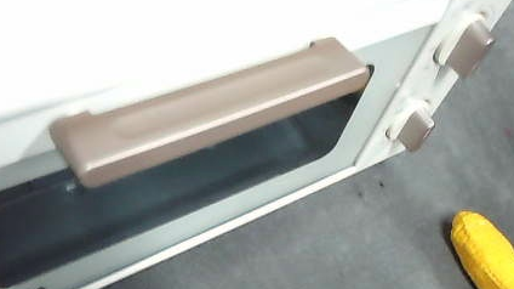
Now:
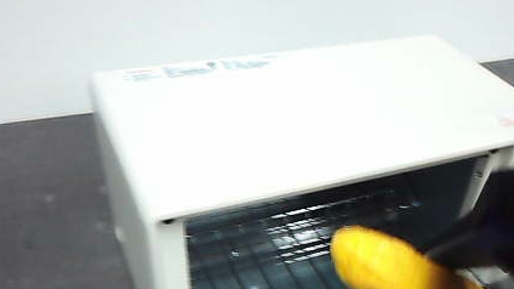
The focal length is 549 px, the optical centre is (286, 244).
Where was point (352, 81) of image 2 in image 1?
out of view
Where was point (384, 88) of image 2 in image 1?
out of view
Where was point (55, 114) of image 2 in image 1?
out of view
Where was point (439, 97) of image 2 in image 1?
out of view
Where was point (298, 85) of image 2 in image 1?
out of view
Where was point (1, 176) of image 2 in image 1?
out of view
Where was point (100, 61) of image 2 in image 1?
out of view
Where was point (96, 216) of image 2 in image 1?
out of view
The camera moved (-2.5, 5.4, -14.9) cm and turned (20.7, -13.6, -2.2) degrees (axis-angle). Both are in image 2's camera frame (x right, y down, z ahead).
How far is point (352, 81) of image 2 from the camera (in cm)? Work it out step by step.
Match in image 1: out of view, so can't triangulate
Depth by eye ≈ 48.3 cm
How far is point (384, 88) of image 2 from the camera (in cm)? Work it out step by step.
Match in image 1: out of view, so can't triangulate
Depth by eye ≈ 47.5 cm
